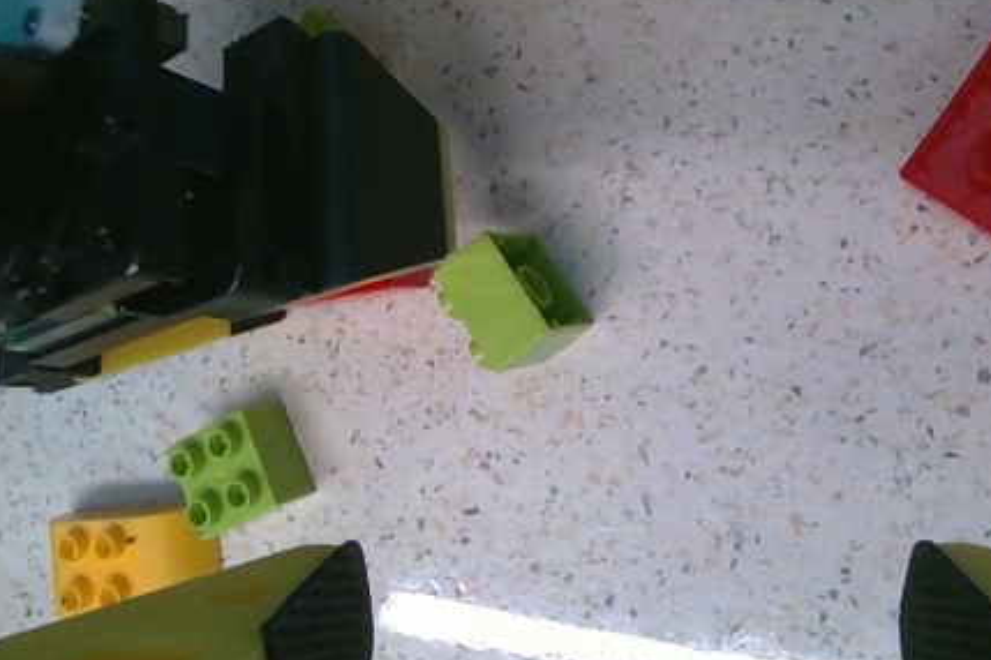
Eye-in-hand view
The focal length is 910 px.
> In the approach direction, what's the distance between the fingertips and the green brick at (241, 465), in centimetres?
Roughly 14.6cm
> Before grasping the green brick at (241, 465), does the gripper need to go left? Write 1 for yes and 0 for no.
1
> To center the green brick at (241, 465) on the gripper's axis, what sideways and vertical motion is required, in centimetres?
11.7cm to the left, then 10.5cm down
